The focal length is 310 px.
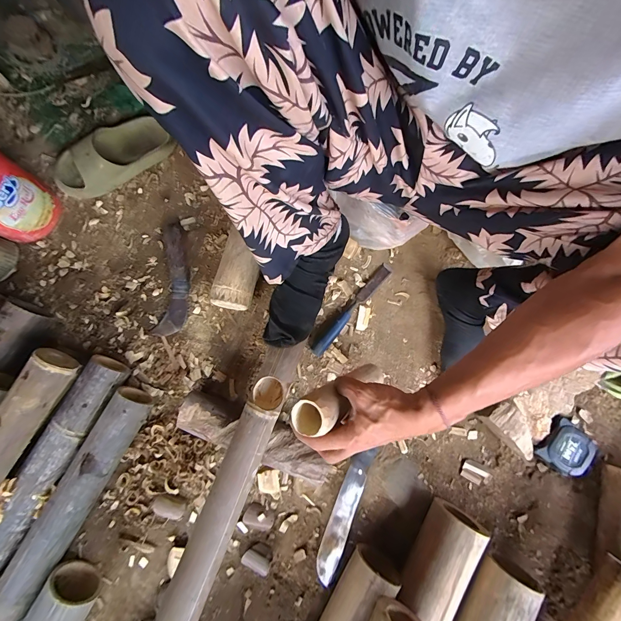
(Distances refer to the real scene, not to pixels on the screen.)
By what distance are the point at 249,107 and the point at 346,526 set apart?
2.039 feet

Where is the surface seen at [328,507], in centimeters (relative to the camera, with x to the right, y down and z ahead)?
(3.2, 35.8, 56.3)

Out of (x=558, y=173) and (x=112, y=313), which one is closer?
(x=558, y=173)

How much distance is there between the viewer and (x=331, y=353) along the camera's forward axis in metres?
0.599

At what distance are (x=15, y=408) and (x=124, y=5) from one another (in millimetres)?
549

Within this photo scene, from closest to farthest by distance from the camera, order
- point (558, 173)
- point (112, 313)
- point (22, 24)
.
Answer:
point (558, 173), point (112, 313), point (22, 24)

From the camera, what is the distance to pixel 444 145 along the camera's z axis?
35.1 centimetres

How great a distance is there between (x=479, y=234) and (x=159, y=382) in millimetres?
591

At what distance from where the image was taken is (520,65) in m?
0.215

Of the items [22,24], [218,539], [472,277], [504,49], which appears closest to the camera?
[504,49]

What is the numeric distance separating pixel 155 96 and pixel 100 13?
41 mm

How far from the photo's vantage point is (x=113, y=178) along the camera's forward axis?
0.628 m

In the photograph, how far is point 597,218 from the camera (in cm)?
30.0

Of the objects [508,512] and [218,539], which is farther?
[508,512]

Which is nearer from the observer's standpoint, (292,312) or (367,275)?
(292,312)

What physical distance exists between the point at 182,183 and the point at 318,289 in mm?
390

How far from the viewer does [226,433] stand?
531 millimetres

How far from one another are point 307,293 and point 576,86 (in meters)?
0.372

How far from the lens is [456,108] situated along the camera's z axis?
259mm

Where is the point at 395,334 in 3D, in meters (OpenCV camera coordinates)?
(0.165, 0.046, 0.603)

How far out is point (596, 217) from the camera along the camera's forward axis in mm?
301

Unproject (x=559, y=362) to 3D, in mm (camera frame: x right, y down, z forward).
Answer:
(221, 46, 275)

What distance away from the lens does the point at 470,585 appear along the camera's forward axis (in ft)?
1.557
